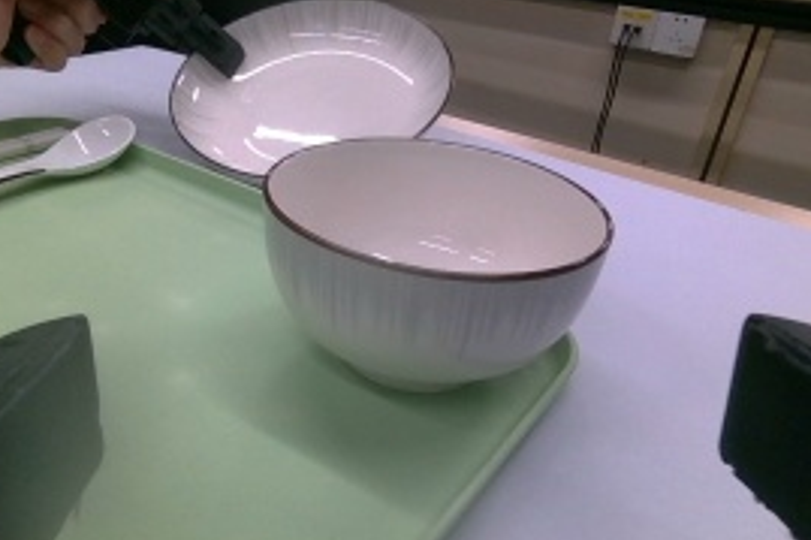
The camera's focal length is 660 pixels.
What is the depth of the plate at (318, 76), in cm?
44.1
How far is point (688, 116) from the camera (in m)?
1.401
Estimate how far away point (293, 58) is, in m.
0.471
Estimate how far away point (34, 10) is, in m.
0.373
